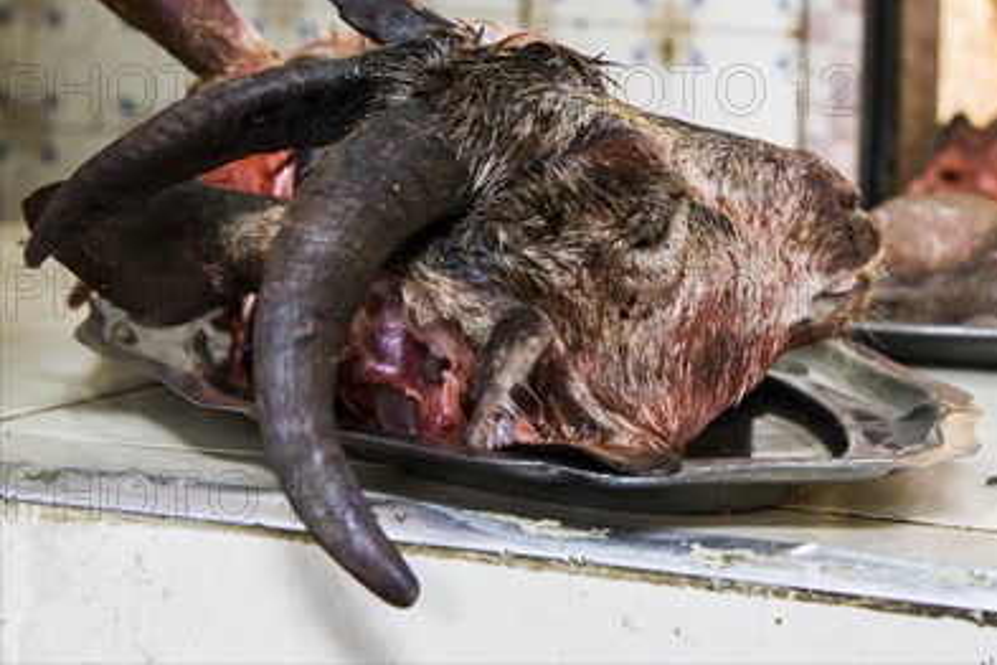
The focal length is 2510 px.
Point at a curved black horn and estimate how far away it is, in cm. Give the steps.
Location: (325, 305)
Opposite edges: (320, 544), (371, 118)
Span in pixels = √((371 - 320)² + (544 - 118)²) = 429 px
True span ≈ 17.9 cm
Distance from the camera = focal length · true span / span in pixels = 2510 · 17.9 / 429 = 104.7 cm
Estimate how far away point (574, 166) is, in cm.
116.7
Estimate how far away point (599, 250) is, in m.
1.166
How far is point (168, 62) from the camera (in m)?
1.417
